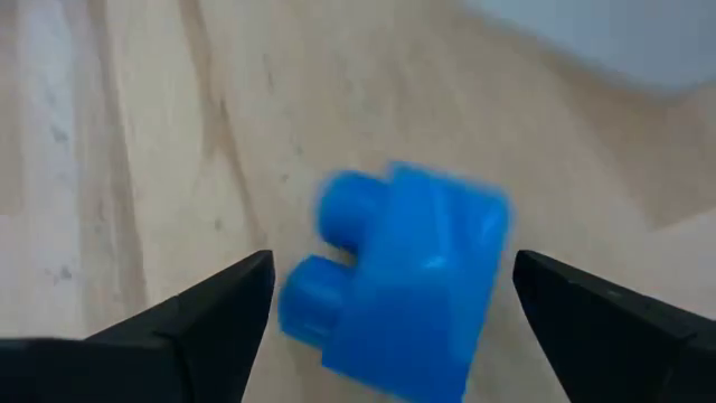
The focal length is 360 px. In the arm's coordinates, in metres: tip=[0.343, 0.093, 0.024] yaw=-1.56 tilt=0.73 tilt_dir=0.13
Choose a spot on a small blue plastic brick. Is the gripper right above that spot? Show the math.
Small blue plastic brick: at (388, 312)
Where the gripper would land: (395, 265)
Error right in the picture ≈ -0.002 m
Error up in the picture ≈ -0.014 m
Picture right, in the arm's axes = (cos(yaw), sin(yaw)) = (cos(-1.56), sin(-1.56)) = (0.011, -1.000)
Picture up, in the arm's axes = (-sin(yaw), cos(yaw)) = (1.000, 0.011)
Move = error right × picture right + error up × picture up = -0.002 × (0.011, -1.000) + (-0.014) × (1.000, 0.011) = (-0.014, 0.002) m
New position = tip + move = (0.343, 0.093) + (-0.014, 0.002) = (0.329, 0.095) m
Distance to move = √((-0.014)² + 0.002²) = 0.014 m
Lined up (within 0.02 m)? 0.014 < 0.02, so yes
